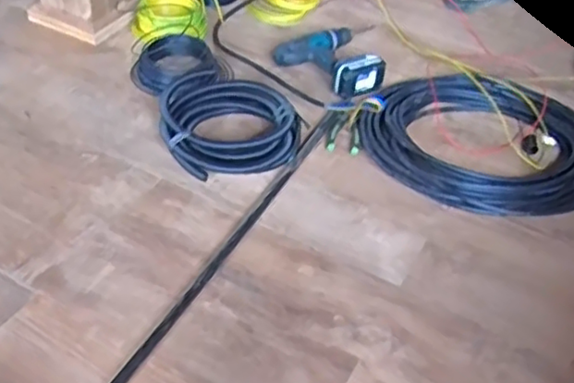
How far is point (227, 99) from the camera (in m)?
1.26
